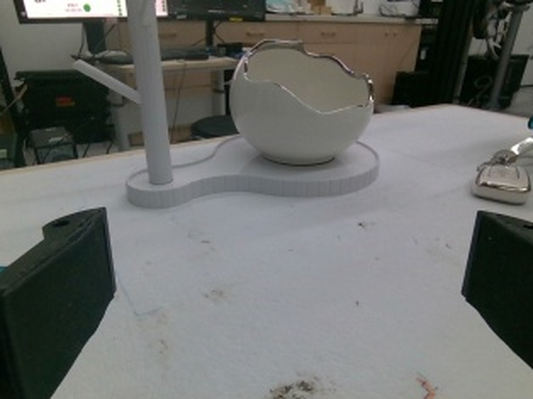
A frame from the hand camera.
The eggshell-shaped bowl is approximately 0.122 m in width.
